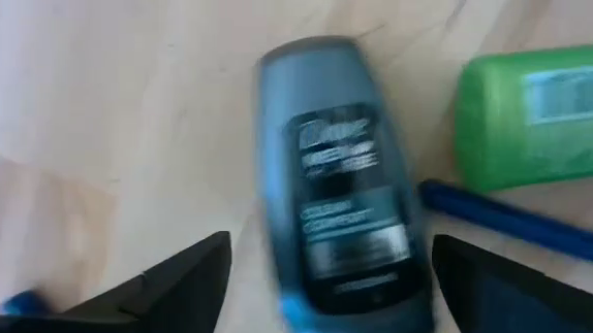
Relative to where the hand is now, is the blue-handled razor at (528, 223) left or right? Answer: right
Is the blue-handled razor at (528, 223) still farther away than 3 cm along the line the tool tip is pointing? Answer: yes
